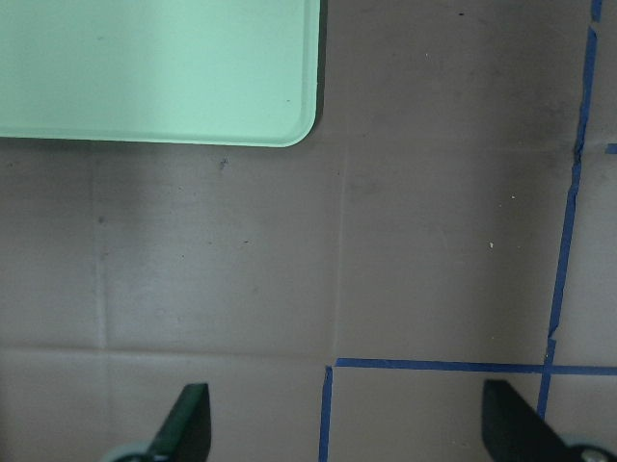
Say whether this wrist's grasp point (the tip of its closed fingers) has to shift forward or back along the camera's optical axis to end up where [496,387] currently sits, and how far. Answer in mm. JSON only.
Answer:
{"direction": "back", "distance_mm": 22}

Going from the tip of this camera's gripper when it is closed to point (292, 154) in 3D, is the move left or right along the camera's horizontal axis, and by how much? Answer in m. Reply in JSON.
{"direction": "left", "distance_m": 0.033}

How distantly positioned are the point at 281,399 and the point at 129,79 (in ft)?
1.21

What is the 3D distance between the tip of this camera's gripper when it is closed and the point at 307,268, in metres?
0.31

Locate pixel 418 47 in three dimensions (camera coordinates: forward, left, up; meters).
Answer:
(0.428, -0.100, 0.174)

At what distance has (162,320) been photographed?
0.48 metres

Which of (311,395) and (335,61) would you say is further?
(311,395)

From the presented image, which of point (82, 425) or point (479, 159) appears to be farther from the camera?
point (82, 425)

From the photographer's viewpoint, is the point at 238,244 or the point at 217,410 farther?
the point at 217,410

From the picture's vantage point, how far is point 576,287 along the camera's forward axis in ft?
1.54

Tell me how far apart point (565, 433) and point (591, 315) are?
142 millimetres

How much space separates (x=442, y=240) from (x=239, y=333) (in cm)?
23.6

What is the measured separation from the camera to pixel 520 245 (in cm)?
46.1

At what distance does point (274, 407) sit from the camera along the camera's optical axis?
1.617 ft

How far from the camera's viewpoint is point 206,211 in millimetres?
456

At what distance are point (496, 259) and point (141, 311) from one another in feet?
1.24

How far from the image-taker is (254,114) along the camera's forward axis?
438 millimetres

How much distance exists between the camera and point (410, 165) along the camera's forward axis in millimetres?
448

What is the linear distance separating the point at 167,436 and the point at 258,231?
351 millimetres

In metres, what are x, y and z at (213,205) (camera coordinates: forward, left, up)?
(0.455, 0.103, 0.023)

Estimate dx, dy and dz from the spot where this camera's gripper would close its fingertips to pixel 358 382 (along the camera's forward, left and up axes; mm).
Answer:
(328, -37, -110)

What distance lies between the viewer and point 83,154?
0.45 metres

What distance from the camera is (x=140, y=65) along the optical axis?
0.43 meters

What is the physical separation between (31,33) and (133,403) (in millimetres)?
395

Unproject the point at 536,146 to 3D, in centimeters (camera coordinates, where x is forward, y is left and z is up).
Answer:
(44.4, -22.2, 8.1)
